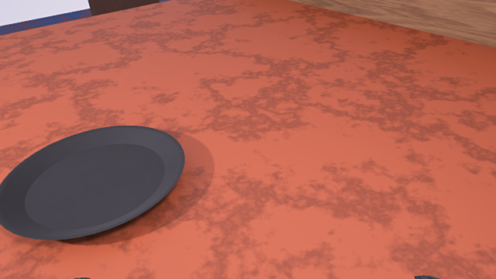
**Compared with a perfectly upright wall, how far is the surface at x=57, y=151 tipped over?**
approximately 60°

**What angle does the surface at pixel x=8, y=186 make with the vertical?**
approximately 60°

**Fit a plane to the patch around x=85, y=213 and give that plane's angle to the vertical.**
approximately 90°

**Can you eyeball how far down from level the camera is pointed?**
approximately 32°

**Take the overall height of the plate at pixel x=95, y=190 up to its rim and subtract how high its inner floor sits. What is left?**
approximately 0.010 metres

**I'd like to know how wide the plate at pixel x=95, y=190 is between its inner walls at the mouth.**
approximately 0.154 metres

